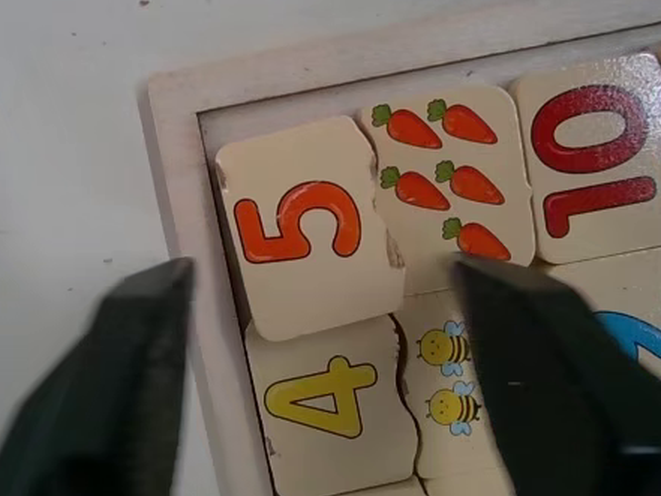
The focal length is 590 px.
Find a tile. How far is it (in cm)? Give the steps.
Pixel: (595, 117)
Endpoints: (587, 63), (617, 251)
Size in the image = sqrt((617 - 587)^2 + (251 - 63)^2) = 190 px
True size ≈ 3.5 cm
Depth = focal length * true size / size in the image = 590 * 3.5 / 190 = 10.9 cm
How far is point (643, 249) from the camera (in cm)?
10.9
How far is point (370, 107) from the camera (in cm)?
10.8
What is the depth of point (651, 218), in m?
0.108
